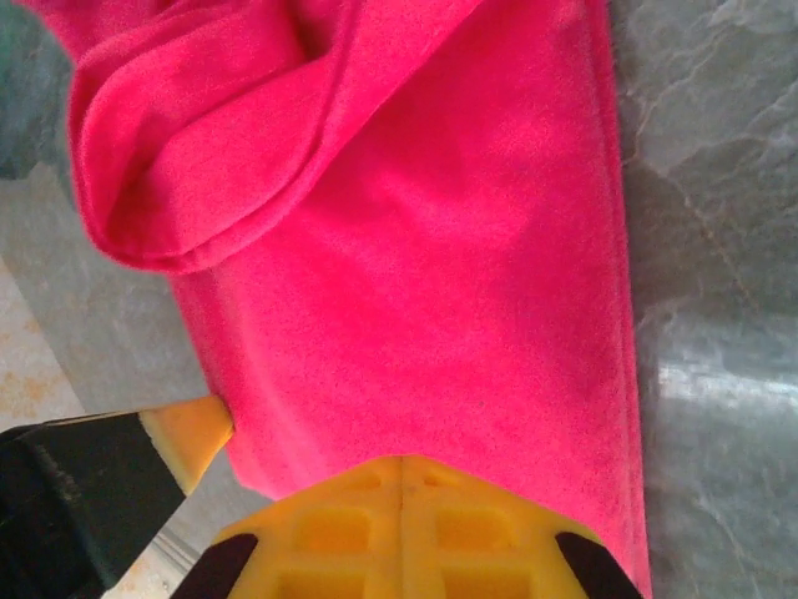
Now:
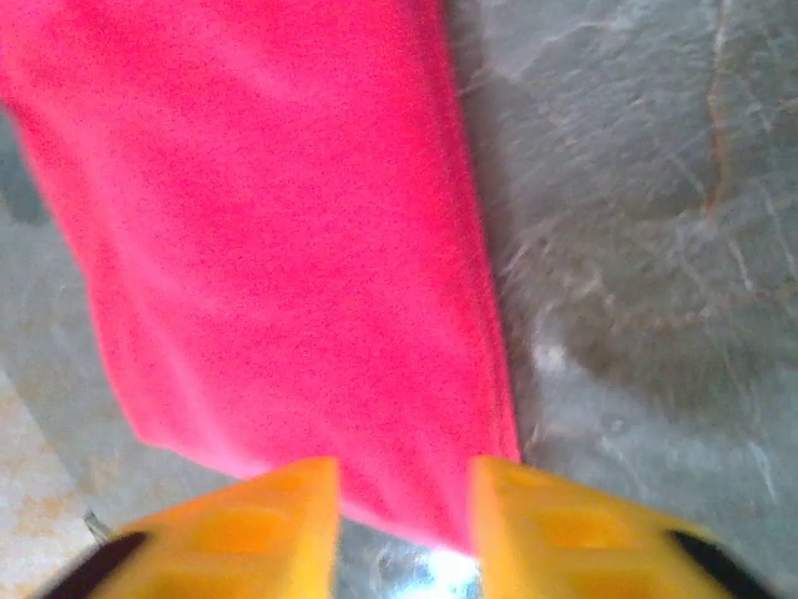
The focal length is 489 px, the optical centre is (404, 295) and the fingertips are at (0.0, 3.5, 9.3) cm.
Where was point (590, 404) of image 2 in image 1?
[694, 468]
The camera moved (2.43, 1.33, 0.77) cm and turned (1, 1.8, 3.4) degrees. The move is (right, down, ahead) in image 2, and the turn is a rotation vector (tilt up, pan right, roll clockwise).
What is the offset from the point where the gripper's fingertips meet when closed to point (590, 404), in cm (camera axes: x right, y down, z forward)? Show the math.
In image 1: (694, 468)
Lens distortion: small
With the camera's turn undone = (694, 468) rotated by (-1, -1.8, -3.4) degrees = (685, 458)
Parallax in x = 685 - 590 = 95 px
Pixels from centre = 685 - 404 = 281 px
Depth = (focal length · move right - pixels from centre · move ahead) / parallax = (489 · 2.43 - 281 · 0.77) / 95 = (1188.27 - 216.37) / 95 = 971.9 / 95 = 10.2 cm
Right of the camera = (x - centre x) · depth / focal length = (590 - 404) · 10.2 / 489 = 3.9 cm
Down from the camera = (y - centre y) · depth / focal length = (404 - 295) · 10.2 / 489 = 2.3 cm
Offset = (right, down, depth) - fingertips = (3.9, 2.3, 10.2) - (0.0, 3.5, 9.3) = (3.9, -1.2, 0.9) cm
If I closed now, would that point be between the fingertips? maybe
